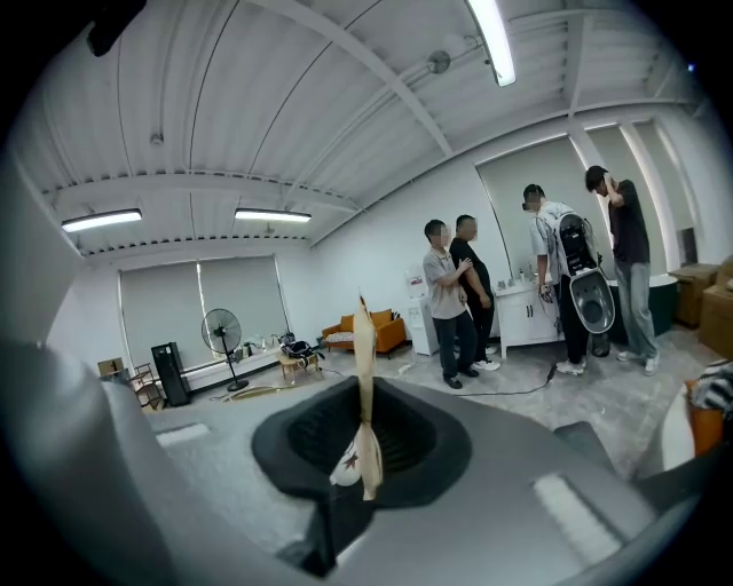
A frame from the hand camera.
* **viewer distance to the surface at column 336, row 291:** 4.2 m
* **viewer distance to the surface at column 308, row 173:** 2.0 m
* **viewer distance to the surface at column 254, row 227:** 3.1 m
